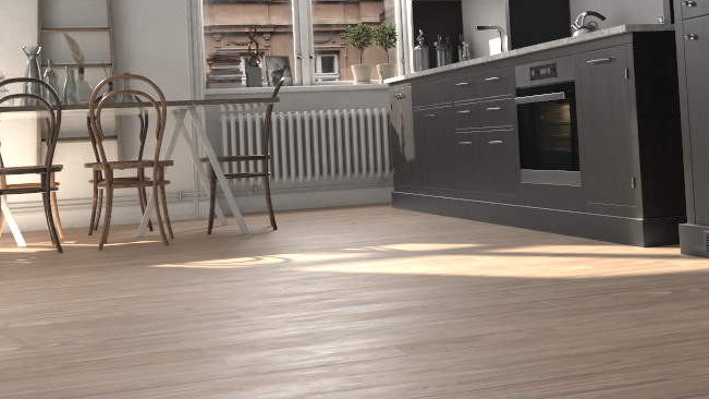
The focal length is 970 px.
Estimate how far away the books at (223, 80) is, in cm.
745.1
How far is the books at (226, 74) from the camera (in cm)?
747.1
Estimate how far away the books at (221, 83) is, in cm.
744.9
